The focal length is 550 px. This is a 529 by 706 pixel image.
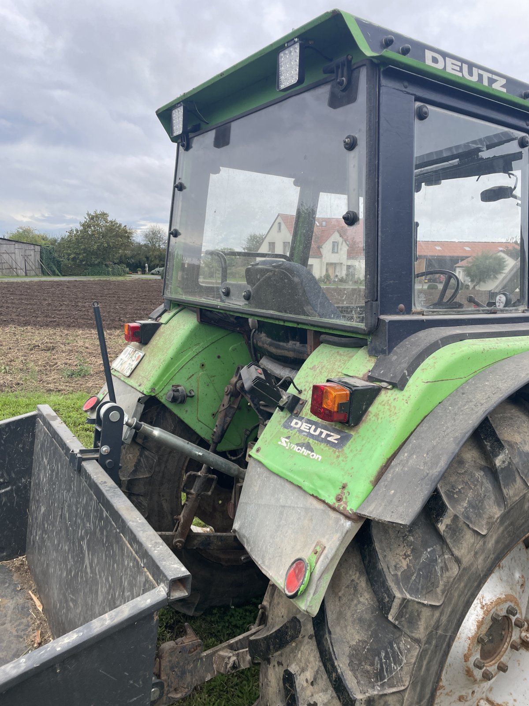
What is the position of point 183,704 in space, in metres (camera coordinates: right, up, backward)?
(-0.34, -1.45, -2.27)

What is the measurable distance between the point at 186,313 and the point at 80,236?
45381mm

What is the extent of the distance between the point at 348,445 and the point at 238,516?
1.55 ft

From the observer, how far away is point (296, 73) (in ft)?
5.88

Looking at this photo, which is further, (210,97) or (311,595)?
(210,97)

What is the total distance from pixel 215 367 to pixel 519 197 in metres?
1.55

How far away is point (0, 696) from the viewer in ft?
3.66

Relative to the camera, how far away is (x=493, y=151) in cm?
215

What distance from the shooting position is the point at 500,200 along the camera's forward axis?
2205 mm

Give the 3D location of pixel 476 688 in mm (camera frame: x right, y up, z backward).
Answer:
(673, -1063, -1735)

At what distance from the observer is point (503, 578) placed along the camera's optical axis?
176 centimetres

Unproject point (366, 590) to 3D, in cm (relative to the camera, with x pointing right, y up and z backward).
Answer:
(27, -63, -146)

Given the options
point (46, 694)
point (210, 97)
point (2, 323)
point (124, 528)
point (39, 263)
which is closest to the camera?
point (46, 694)

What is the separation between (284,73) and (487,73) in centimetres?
74

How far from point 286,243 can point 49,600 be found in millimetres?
1712

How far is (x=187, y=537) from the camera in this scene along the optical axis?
2428mm

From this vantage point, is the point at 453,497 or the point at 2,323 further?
the point at 2,323

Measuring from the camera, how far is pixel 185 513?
7.89 ft

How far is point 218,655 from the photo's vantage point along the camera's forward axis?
5.84ft

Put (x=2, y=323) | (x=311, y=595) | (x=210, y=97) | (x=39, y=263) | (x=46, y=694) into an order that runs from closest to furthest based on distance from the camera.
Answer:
(x=46, y=694)
(x=311, y=595)
(x=210, y=97)
(x=2, y=323)
(x=39, y=263)

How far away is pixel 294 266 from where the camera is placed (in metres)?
2.11

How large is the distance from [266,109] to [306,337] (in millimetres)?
953

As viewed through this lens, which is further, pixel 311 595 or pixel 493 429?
pixel 493 429
